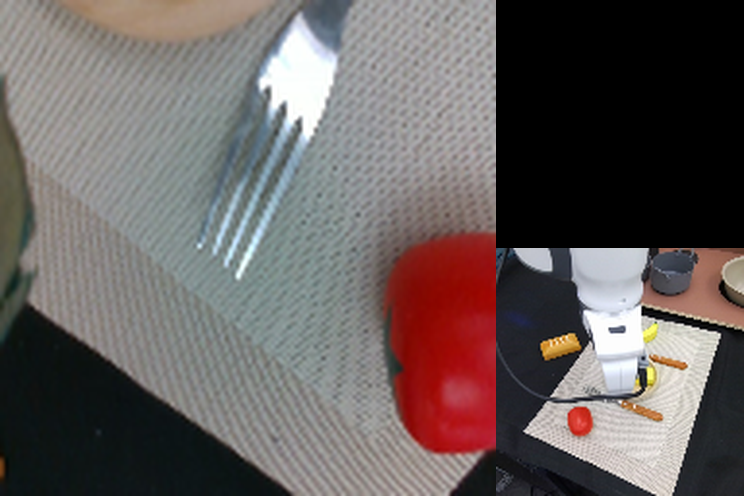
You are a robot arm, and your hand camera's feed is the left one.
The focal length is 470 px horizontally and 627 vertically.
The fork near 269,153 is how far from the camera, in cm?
15.5 centimeters
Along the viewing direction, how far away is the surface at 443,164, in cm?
15.9 centimeters
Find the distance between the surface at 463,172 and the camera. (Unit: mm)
161 millimeters
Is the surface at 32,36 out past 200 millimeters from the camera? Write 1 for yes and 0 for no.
0
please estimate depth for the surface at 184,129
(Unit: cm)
15.2 centimeters
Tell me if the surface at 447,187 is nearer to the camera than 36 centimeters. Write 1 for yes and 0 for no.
1
